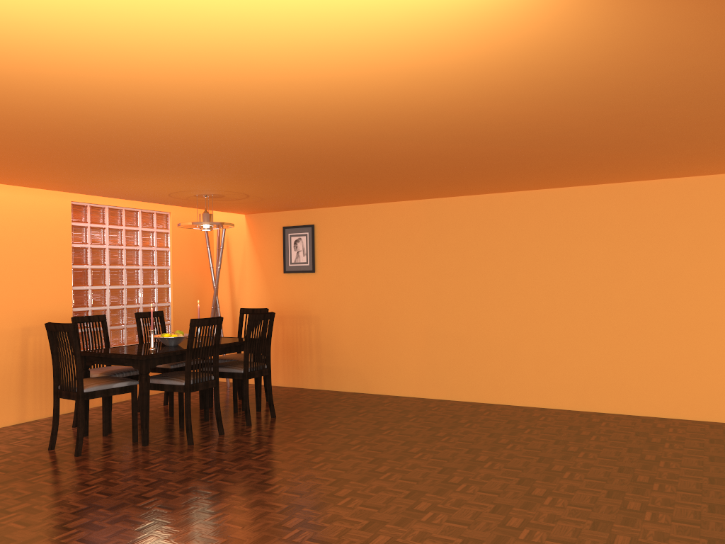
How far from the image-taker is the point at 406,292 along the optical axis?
5500 millimetres

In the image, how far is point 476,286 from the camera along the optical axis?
17.0 feet

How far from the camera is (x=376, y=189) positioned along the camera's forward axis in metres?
4.77

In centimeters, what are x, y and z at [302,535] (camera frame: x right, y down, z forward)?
(-24, 107, 254)

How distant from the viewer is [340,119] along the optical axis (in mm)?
2671

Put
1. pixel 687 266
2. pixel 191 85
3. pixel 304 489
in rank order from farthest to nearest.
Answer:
pixel 687 266 → pixel 304 489 → pixel 191 85

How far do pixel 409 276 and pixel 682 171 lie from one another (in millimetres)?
2277

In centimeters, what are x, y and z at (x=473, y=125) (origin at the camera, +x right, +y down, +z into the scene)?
(50, -66, 282)

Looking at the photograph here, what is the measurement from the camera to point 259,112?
2545 mm

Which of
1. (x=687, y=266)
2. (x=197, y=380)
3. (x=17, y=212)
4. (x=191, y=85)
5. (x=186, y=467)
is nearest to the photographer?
(x=191, y=85)

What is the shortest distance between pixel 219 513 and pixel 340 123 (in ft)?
5.94

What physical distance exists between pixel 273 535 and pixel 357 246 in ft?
11.4

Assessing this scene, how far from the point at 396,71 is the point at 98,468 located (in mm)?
2779

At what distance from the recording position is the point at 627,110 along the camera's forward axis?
8.55 ft

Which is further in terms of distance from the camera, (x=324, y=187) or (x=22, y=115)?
(x=324, y=187)

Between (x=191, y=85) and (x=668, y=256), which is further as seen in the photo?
(x=668, y=256)

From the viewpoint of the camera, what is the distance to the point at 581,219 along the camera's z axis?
4.79m

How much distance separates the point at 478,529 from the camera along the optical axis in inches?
101

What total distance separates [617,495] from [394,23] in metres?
2.39

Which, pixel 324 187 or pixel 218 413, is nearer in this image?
pixel 218 413

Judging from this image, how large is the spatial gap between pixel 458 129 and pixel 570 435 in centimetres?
225

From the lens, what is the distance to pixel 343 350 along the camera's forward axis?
581cm

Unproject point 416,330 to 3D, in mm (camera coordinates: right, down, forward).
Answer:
(470, 507, 5452)
